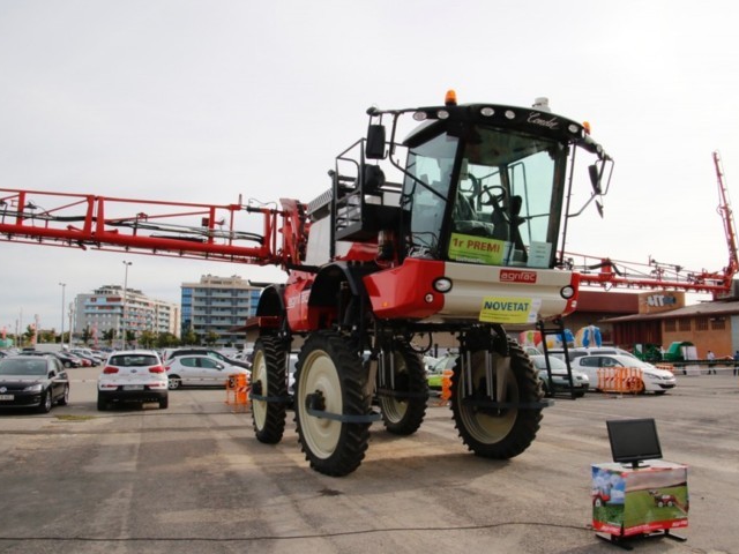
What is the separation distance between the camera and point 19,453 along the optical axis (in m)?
9.59

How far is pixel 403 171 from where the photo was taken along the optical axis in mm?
7289

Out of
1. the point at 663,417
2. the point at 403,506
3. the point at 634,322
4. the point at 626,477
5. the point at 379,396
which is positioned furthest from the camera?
the point at 634,322

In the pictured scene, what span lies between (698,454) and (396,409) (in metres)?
4.97

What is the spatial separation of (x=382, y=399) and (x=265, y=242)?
6.80m

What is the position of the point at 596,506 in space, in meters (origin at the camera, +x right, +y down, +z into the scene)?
(1.83, 1.85, 5.03)

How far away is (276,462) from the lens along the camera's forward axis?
870 centimetres

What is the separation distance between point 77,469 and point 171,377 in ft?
61.3

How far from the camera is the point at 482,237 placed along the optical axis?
23.8 ft

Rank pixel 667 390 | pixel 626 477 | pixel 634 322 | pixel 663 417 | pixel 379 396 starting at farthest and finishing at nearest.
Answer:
1. pixel 634 322
2. pixel 667 390
3. pixel 663 417
4. pixel 379 396
5. pixel 626 477

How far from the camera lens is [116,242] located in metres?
17.3

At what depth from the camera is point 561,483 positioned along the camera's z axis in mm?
7225

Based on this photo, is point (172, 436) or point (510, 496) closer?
point (510, 496)

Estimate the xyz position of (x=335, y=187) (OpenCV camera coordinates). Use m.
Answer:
(-0.45, -1.19, 8.41)

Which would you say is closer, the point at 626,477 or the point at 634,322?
the point at 626,477

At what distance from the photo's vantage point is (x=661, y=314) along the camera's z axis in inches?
2075

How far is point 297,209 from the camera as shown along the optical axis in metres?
11.9

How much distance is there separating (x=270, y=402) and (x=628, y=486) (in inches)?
252

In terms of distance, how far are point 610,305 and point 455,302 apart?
64.0 metres

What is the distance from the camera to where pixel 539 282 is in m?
7.40

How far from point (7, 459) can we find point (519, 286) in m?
7.46

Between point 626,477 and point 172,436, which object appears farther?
point 172,436

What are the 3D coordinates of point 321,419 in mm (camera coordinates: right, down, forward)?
(-609, 1817, 8051)
